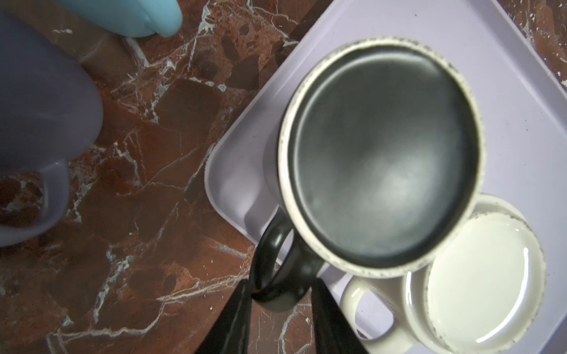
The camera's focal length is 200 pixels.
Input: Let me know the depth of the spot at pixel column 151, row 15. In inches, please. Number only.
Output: 3.1
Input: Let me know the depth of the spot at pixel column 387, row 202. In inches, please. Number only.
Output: 2.8
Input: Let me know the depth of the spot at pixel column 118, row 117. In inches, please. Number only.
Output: 5.8
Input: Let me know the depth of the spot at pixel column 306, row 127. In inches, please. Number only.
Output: 2.6
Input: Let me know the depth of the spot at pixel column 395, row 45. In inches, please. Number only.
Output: 2.7
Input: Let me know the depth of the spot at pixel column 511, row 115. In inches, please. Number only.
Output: 7.4
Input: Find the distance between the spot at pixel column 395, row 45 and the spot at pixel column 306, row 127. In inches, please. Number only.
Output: 1.6
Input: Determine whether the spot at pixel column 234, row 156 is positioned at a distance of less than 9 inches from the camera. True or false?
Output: True.
